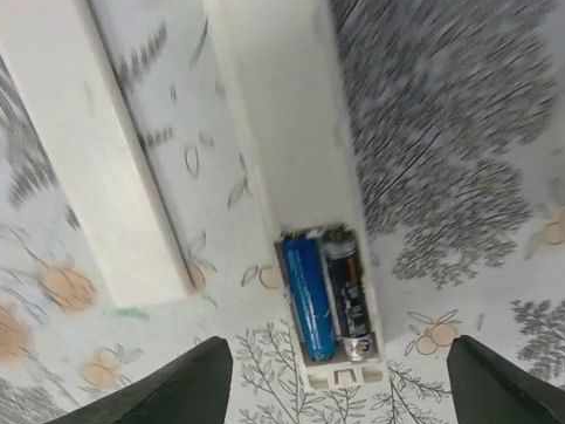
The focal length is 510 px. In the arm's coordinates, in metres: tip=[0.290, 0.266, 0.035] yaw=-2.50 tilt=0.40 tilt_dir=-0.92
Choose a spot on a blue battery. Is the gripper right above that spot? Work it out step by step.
Blue battery: at (301, 248)
Spot straight below the gripper: (339, 325)
Offset right in the image ≈ -0.010 m
Offset up in the image ≈ 0.026 m
Image right, in the arm's axes = (cos(yaw), sin(yaw)) = (cos(-2.50), sin(-2.50)) = (-0.801, -0.598)
Image up, in the arm's axes = (-sin(yaw), cos(yaw)) = (0.598, -0.801)
Move = offset right × image right + offset up × image up = -0.010 × (-0.801, -0.598) + 0.026 × (0.598, -0.801) = (0.024, -0.015) m
Goal = tip + move = (0.290, 0.266) + (0.024, -0.015) = (0.314, 0.251) m
Distance to move = √(0.024² + (-0.015)²) = 0.028 m
Lined up (within 0.02 m)? 0.028 ≥ 0.02, so no
